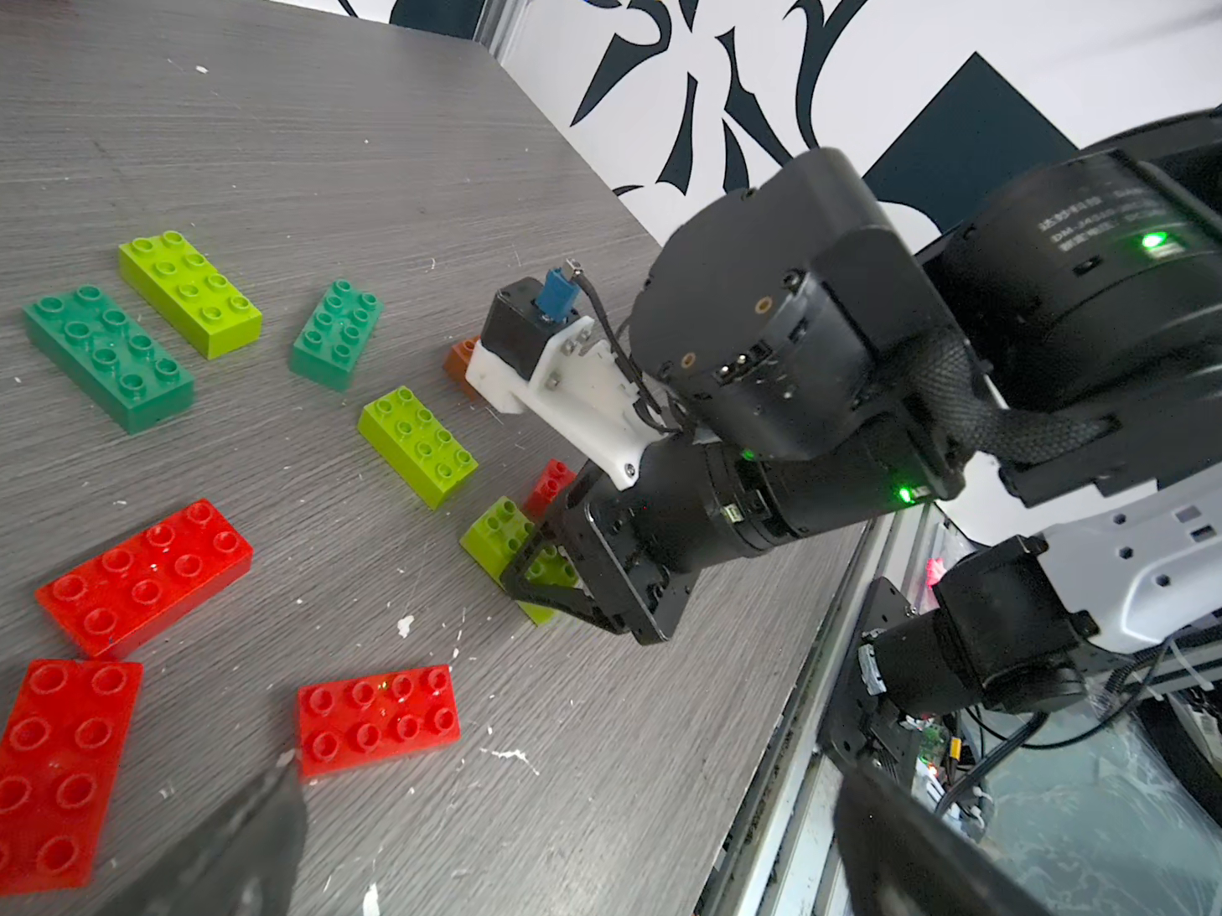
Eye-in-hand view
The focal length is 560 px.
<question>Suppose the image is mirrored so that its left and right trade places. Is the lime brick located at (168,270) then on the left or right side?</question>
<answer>Right</answer>
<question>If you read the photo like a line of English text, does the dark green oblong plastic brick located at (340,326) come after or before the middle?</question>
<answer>Before</answer>
